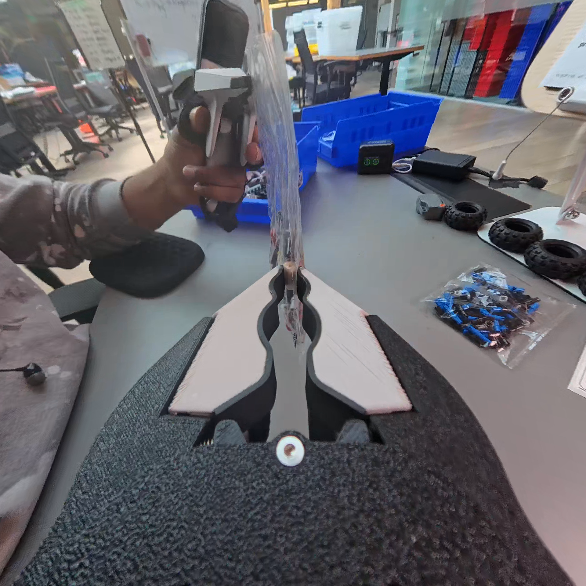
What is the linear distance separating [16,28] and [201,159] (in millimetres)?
7440

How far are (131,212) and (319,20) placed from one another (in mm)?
4785

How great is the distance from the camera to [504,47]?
11.182ft

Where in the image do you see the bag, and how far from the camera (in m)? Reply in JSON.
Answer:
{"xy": [282, 190], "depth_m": 0.132}

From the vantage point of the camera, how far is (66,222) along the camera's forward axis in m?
0.342

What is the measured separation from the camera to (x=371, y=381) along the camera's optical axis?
71 mm

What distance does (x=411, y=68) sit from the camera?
187.30 inches

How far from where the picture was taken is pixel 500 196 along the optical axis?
1.441 ft

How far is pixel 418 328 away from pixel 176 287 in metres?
0.324

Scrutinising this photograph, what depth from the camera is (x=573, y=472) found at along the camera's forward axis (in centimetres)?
17.2

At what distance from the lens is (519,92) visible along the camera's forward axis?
3.345m

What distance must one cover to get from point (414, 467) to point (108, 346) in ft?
1.147

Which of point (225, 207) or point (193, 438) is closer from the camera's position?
point (193, 438)

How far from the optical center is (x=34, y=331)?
10.09 inches

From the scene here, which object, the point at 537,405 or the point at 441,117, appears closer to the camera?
the point at 537,405

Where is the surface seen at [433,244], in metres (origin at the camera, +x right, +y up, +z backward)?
(0.208, 0.073, -0.364)

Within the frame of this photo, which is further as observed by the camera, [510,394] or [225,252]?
[225,252]

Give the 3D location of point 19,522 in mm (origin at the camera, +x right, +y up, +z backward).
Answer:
(-199, -167, -179)
